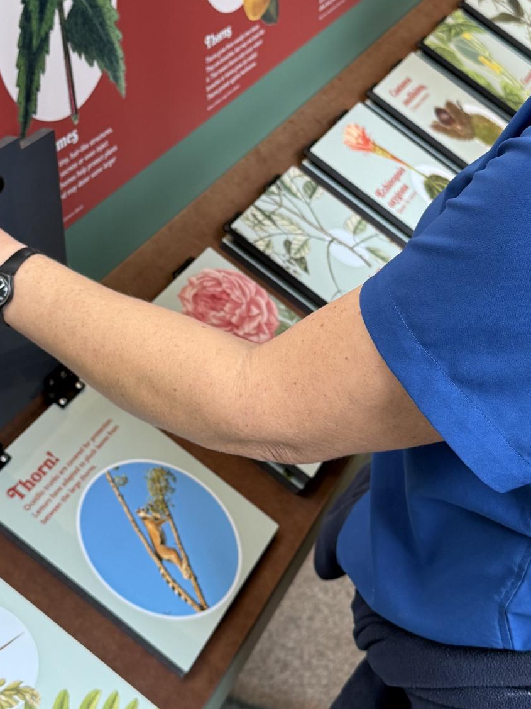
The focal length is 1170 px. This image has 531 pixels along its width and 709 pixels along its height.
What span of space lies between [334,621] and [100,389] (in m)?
1.52

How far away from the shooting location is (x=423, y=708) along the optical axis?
109 cm

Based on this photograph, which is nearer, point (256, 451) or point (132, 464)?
point (256, 451)

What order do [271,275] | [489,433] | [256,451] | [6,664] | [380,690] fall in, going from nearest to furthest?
[489,433], [256,451], [6,664], [380,690], [271,275]

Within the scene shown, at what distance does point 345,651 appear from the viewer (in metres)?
2.32

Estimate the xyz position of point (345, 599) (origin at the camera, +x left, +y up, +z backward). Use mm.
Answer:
(-166, -505, -2459)

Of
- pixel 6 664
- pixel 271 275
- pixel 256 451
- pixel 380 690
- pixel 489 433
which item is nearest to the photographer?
pixel 489 433

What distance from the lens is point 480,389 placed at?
2.47 ft

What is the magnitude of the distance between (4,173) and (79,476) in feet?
1.10

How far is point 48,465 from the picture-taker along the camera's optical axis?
1273 mm

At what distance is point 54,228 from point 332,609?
53.4 inches

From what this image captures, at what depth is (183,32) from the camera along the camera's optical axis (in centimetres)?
158

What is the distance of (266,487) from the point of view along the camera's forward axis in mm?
1429

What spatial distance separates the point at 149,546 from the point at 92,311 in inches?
14.6

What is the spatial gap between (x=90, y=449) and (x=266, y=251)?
0.45m

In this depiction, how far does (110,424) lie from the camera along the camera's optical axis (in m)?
1.34

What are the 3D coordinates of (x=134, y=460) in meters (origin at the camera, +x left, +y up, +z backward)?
(0.15, -0.12, -1.32)

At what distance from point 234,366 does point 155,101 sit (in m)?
0.75

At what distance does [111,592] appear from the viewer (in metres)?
1.20

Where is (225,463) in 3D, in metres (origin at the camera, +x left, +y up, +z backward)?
(0.05, -0.13, -1.41)

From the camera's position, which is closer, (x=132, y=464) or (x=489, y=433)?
(x=489, y=433)

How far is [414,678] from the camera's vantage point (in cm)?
107

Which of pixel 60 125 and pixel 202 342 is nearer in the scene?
pixel 202 342
